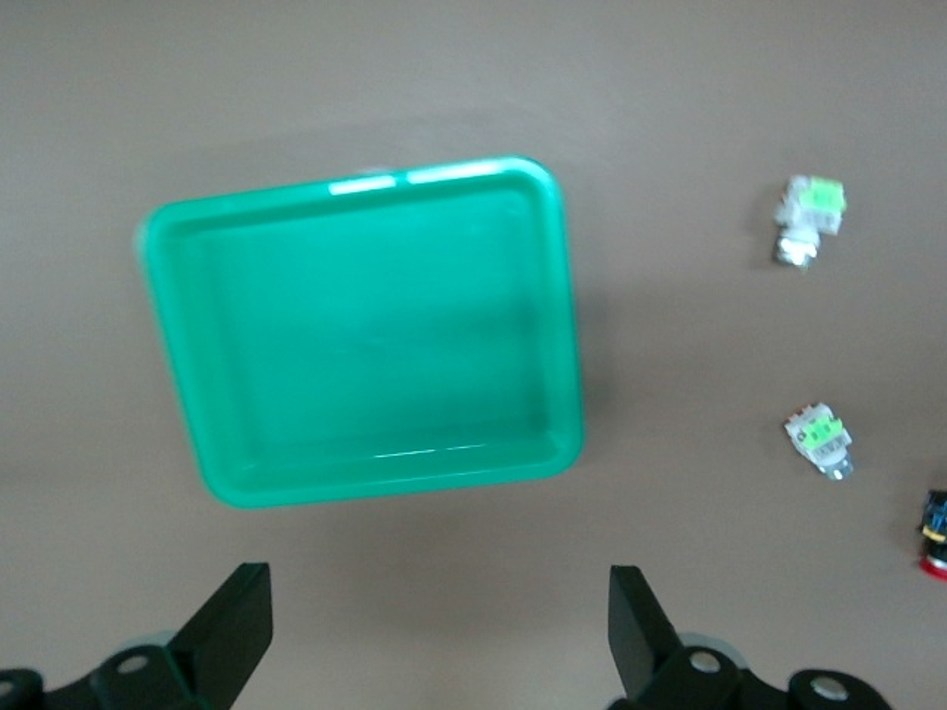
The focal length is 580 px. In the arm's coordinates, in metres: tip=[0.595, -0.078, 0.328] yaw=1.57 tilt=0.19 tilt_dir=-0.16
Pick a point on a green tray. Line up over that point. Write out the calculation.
Green tray: at (370, 329)
Spot straight below the gripper: (477, 325)
Offset right in the image: about -0.092 m
Offset up in the image: about -0.001 m
Image right, in the arm's axes = (cos(yaw), sin(yaw)) = (cos(1.57), sin(1.57)) = (0.001, 1.000)
Image up, in the arm's axes = (-sin(yaw), cos(yaw)) = (-1.000, 0.001)
Move = offset right * image right + offset up * image up = -0.092 * (0.001, 1.000) + (-0.001) * (-1.000, 0.001) = (0.001, -0.092) m
Target = tip + move = (0.595, -0.078) + (0.001, -0.092) = (0.596, -0.170) m
Length of the move = sqrt(0.001^2 + (-0.092)^2) = 0.092 m
Lined up already (within 0.02 m)? 0.092 >= 0.02, so no
